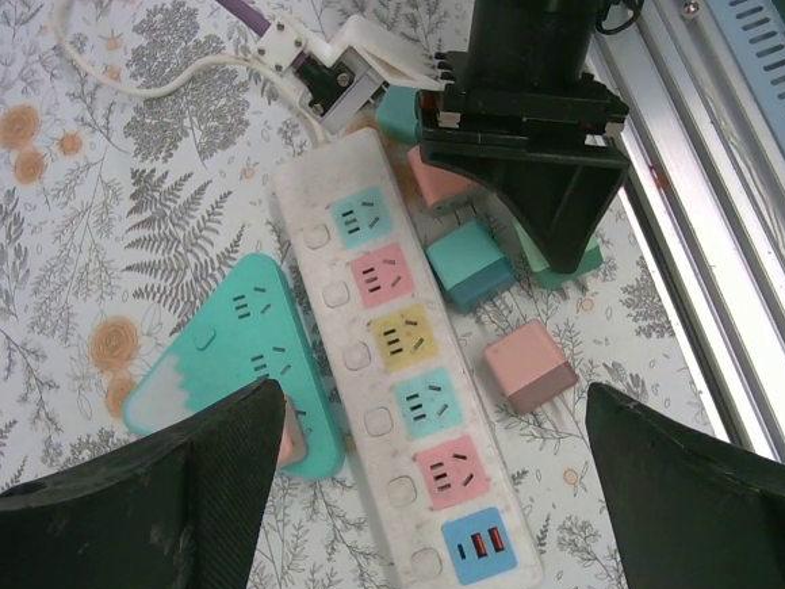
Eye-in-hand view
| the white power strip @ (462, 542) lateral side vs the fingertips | Right |
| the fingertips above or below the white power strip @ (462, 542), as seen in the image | Above |
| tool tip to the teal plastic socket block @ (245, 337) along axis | 12.5 cm |
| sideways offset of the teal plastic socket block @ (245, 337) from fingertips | 11.7 cm to the left |
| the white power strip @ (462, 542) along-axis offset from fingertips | 1.6 cm |
